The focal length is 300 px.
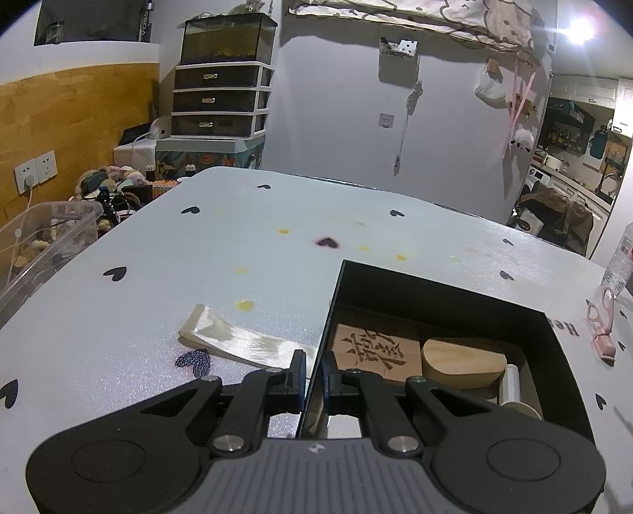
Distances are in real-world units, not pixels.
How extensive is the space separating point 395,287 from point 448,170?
106.3cm

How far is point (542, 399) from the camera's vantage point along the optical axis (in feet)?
0.584

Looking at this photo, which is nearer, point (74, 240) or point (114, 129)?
point (74, 240)

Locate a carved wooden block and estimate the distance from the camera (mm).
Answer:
(374, 352), 216 mm

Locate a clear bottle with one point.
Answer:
[621, 261]

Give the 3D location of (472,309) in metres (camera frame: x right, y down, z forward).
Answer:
(0.133, 0.018, 0.226)

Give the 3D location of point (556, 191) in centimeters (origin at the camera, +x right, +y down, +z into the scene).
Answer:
(103.7, -41.5, 90.1)

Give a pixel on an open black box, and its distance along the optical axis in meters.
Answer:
(435, 285), 0.221 meters

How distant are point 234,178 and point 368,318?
44.5 cm

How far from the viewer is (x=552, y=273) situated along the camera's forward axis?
44.3 centimetres

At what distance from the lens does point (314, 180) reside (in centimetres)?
59.5

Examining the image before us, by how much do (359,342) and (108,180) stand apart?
908 mm

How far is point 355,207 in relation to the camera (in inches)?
19.76

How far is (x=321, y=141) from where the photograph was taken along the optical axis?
1.073 meters

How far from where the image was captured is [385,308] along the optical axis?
24.4 centimetres

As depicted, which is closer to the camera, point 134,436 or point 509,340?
point 134,436

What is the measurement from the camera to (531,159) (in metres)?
0.917

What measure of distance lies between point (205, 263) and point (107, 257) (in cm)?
13.3

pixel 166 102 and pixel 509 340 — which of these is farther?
pixel 166 102

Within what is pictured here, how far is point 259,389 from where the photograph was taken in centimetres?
8.5

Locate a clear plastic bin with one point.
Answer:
(44, 237)

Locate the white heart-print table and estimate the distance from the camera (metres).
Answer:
(198, 257), 0.319 metres

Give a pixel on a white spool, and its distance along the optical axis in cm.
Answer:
(514,388), 19.9 cm
